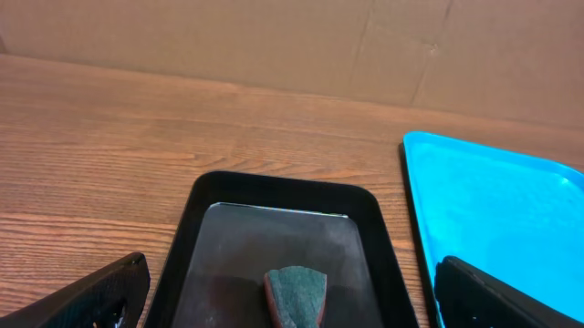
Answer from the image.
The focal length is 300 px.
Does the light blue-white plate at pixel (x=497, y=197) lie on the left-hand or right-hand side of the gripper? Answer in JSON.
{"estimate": "right"}
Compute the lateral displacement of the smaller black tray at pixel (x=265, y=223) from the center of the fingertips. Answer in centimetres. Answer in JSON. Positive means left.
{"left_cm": 2.8}
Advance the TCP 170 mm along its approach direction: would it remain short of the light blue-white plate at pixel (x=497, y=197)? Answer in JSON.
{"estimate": true}
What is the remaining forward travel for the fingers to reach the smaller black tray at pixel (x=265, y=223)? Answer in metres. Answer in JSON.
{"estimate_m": 0.180}
